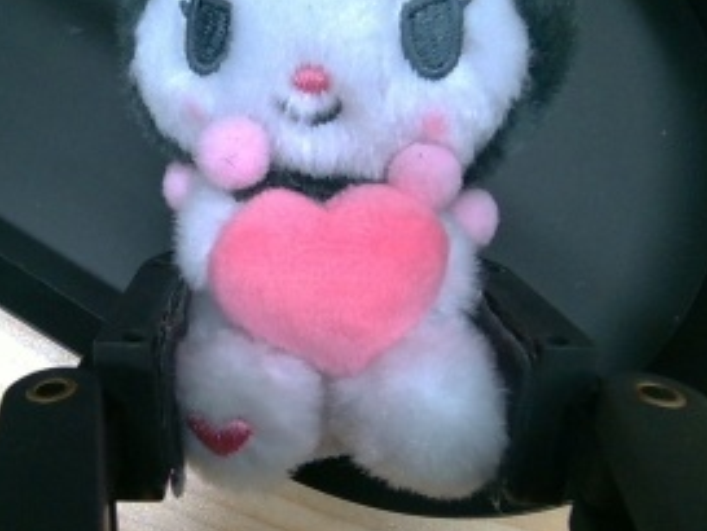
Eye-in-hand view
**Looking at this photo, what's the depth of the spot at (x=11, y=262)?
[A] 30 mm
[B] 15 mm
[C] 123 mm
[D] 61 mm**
[C] 123 mm

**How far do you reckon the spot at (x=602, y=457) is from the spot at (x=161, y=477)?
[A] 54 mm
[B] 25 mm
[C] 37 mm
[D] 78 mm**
[A] 54 mm

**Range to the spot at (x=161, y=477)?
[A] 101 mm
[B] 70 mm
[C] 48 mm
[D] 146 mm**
[B] 70 mm

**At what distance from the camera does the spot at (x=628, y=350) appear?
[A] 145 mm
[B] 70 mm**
[A] 145 mm

